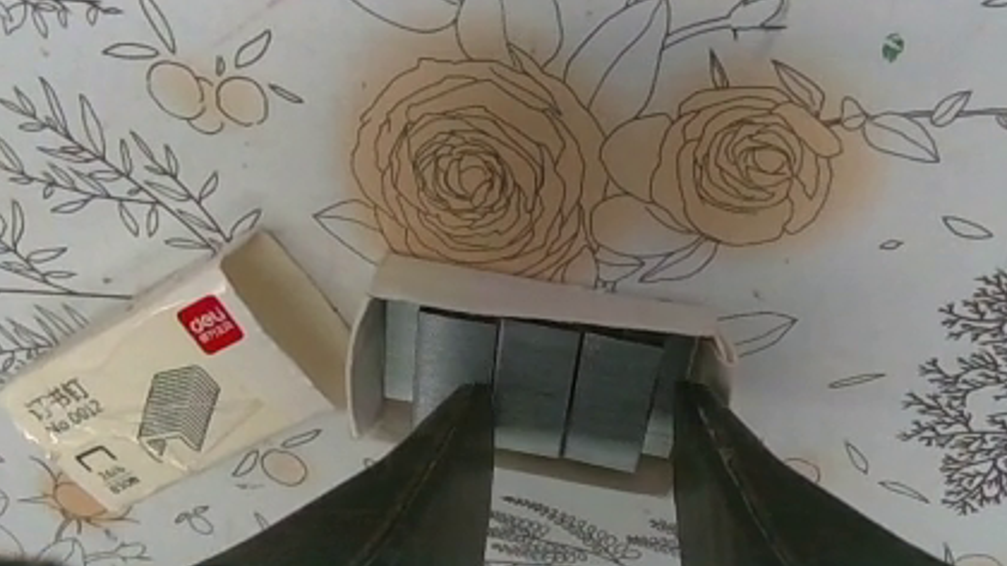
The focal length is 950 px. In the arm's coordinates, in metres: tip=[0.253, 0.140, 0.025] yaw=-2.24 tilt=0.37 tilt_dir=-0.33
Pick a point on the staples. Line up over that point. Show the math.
Staples: pixel (538, 368)
Going straight down, the gripper lands at: (584, 392)
Error right in the image ≈ -0.007 m
Error up in the image ≈ 0.004 m
Image right, in the arm's axes = (cos(yaw), sin(yaw)) = (cos(-2.24), sin(-2.24)) = (-0.620, -0.784)
Image up, in the arm's axes = (-sin(yaw), cos(yaw)) = (0.784, -0.620)
Move = error right × image right + error up × image up = -0.007 × (-0.620, -0.784) + 0.004 × (0.784, -0.620) = (0.007, 0.003) m
New position = tip + move = (0.253, 0.140) + (0.007, 0.003) = (0.260, 0.143) m
Distance to move = √(0.007² + 0.003²) = 0.008 m
Lined up before moving (within 0.02 m)? 0.008 < 0.02, so yes
